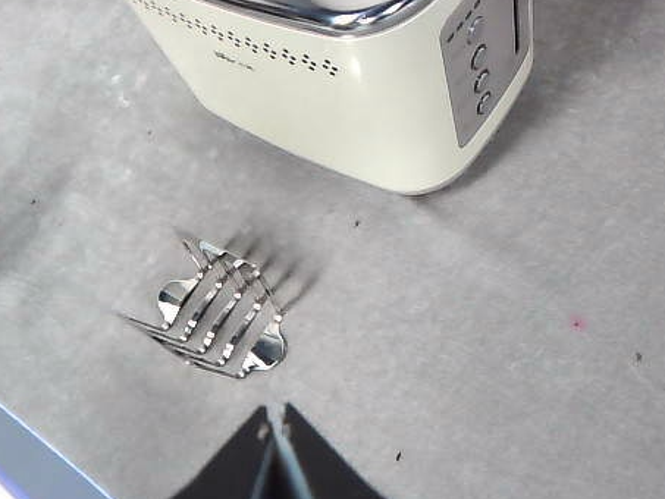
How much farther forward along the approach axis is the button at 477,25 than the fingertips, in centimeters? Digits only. 26.6
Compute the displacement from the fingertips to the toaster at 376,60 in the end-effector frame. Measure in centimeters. right by 4.9, up by 6.1, forward by 24.0
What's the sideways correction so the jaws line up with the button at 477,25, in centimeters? right by 10.4
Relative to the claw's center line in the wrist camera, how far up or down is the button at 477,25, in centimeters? up by 7.7
